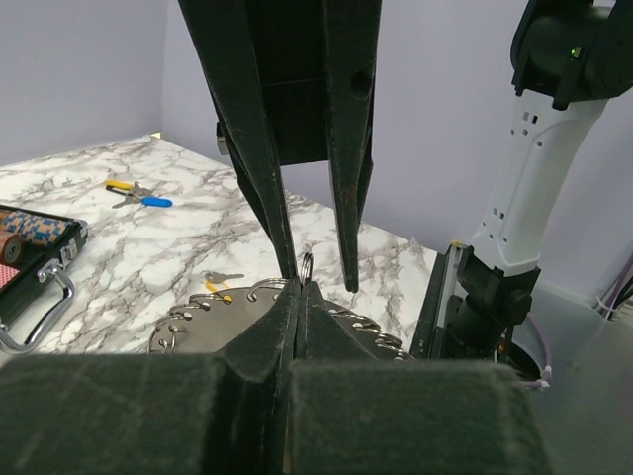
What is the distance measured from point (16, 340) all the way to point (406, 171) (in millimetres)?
668

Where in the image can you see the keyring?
[198, 322]

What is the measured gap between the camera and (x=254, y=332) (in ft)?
0.308

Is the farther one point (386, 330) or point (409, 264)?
point (409, 264)

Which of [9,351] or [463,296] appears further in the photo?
[463,296]

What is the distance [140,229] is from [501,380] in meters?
0.617

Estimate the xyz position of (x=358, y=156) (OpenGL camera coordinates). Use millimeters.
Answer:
(15, 33, -149)

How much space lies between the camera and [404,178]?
0.790 m

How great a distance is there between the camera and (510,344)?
1.837ft

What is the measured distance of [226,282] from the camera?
20.68 inches

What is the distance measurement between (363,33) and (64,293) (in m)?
0.436

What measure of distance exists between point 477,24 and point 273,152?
2.140 ft

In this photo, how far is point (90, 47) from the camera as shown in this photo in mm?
703

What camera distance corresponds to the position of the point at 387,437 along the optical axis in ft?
0.096

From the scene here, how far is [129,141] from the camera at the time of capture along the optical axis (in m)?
0.854

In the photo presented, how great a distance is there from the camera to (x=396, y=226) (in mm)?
838

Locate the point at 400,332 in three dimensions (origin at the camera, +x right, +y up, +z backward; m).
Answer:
(0.110, -0.124, -0.528)

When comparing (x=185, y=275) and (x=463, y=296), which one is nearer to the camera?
(x=185, y=275)
